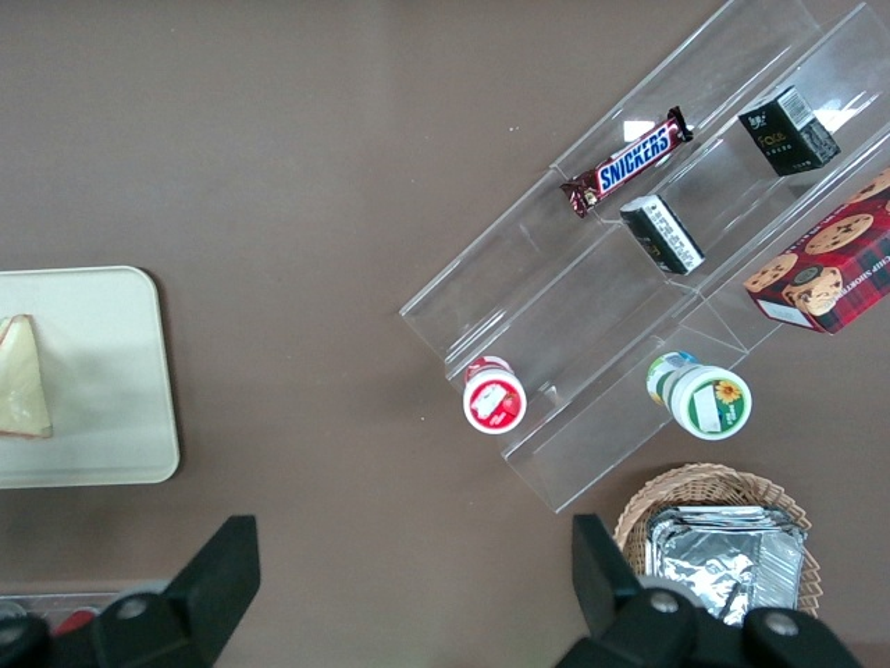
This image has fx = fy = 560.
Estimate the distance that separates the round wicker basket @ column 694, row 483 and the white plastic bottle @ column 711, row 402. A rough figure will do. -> Close to 12 inches.
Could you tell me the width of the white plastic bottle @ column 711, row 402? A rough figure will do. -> About 2 inches, judging by the image.
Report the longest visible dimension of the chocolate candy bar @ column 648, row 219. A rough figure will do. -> About 3 inches.
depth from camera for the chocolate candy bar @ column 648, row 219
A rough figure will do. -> 17 inches, roughly.
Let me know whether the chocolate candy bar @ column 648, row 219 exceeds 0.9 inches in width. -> Yes.
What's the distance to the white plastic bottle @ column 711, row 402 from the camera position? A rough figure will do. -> 15 inches or so.
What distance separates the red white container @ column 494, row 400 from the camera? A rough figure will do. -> Maybe 17 inches.
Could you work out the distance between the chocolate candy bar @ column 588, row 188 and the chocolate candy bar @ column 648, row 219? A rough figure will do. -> Approximately 4 inches.
